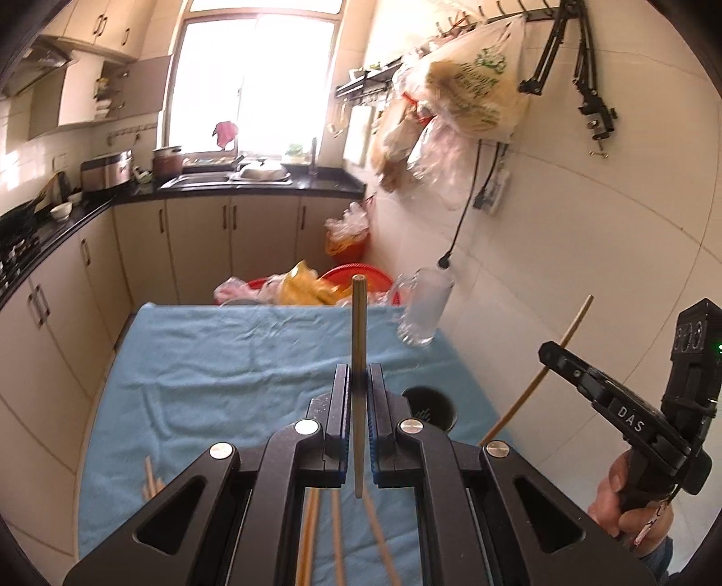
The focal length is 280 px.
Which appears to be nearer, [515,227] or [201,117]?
[515,227]

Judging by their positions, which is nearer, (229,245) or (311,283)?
(311,283)

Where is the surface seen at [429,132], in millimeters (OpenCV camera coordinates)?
(178, -424, 591)

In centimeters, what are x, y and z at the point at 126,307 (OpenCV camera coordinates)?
(-142.0, 4.4, 125.7)

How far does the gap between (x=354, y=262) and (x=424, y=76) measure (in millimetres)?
1012

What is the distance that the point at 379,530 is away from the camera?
25.8 centimetres

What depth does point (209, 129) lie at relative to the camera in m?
1.443

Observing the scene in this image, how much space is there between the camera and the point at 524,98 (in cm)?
39.9

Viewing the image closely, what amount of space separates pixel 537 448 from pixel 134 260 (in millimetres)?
1928

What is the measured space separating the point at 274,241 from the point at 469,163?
3.620ft

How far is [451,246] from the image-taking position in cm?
73.6

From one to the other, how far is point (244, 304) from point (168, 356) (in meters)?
0.459

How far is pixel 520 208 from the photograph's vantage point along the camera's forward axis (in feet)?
1.688

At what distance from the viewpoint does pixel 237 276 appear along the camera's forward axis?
1486mm

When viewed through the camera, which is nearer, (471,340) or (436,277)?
(436,277)

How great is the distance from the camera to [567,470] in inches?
14.12

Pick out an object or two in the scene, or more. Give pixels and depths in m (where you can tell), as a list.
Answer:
- dark holder cup [429, 408]: 0.358 m
- wooden chopstick [359, 334]: 0.114 m
- blue cloth [226, 361]: 0.444 m
- glass mug [424, 311]

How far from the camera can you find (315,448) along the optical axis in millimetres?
72
